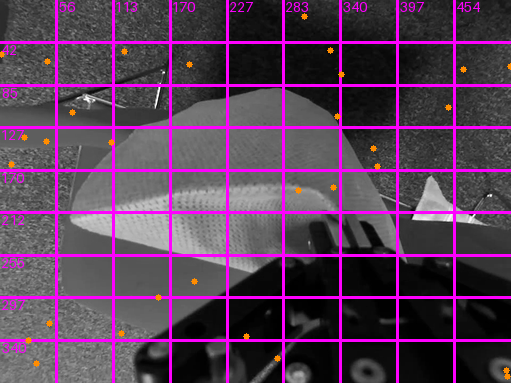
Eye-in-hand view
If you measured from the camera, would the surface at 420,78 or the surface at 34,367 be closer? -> The surface at 420,78
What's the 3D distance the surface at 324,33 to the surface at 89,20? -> 61.6 cm
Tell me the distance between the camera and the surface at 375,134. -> 100.8 cm
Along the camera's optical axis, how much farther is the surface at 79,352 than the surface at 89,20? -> 45.7 cm
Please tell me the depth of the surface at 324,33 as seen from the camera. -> 92.8 cm
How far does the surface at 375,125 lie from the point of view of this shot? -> 100.0 cm
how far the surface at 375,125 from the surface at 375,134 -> 2.2 cm
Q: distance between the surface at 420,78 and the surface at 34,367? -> 174.3 cm
